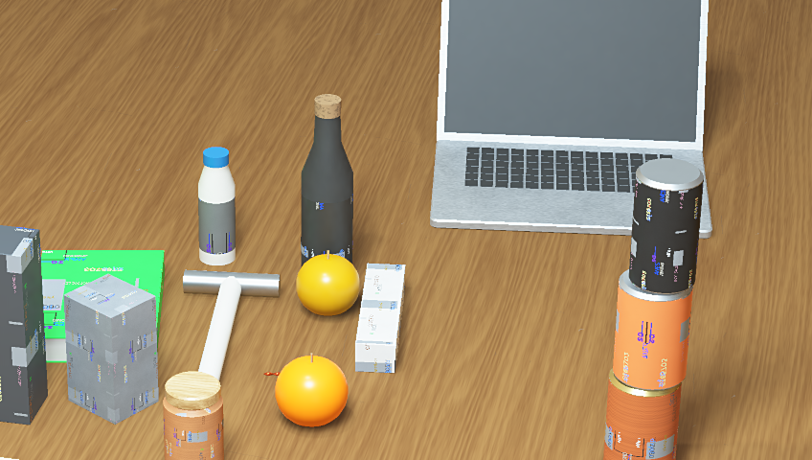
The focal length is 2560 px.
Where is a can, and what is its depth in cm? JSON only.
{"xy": [651, 337], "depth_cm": 253.9}
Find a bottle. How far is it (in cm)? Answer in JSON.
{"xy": [216, 209], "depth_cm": 298.6}
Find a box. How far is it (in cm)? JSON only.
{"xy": [111, 348], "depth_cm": 265.9}
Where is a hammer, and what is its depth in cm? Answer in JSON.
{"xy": [226, 307], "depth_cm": 288.1}
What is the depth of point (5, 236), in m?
2.642
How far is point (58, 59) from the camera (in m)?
3.542
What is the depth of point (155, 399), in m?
2.739
